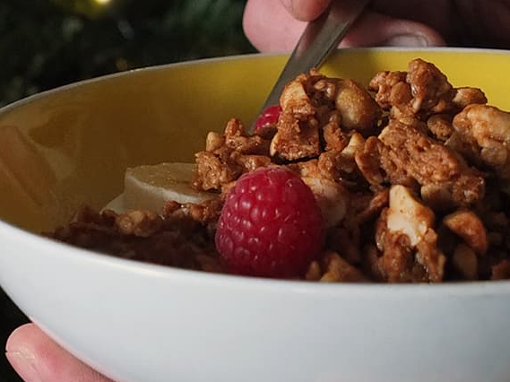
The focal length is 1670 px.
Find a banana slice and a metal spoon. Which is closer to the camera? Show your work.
Banana slice: at (156, 187), depth ≈ 34.5 cm
Metal spoon: at (336, 11), depth ≈ 39.4 cm
Compare the depths: 34.5 < 39.4
Closer: banana slice
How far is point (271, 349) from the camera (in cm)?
26.8
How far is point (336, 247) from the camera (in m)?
0.304
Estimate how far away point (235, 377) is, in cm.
27.4
